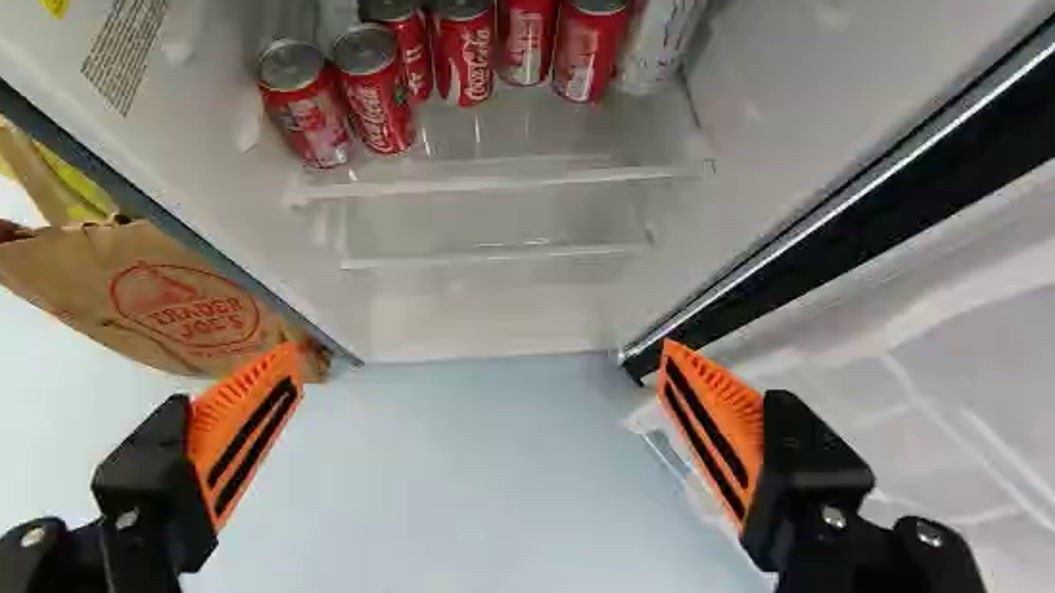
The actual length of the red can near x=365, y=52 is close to 10 cm.
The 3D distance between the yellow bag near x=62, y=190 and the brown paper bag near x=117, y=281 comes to 35 cm.
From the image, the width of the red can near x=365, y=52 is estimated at 4 cm.
